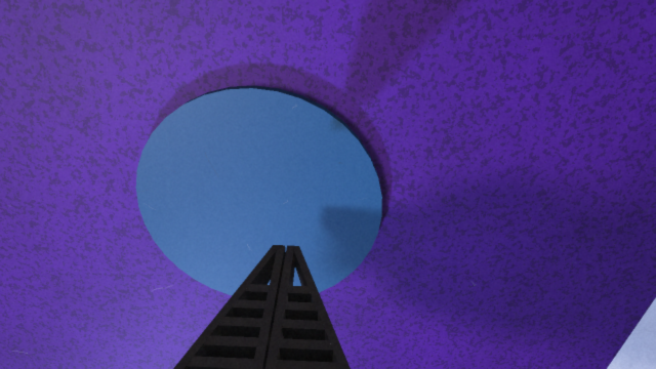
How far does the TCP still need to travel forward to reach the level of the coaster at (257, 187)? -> roughly 1.0 inches
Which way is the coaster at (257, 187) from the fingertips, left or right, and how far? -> 0.5 inches to the left
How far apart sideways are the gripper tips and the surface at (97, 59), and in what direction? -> 2.5 inches to the left
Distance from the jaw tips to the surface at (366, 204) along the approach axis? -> roughly 0.9 inches
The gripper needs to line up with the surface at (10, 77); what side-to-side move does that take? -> 3.7 inches to the left
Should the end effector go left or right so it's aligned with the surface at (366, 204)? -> right
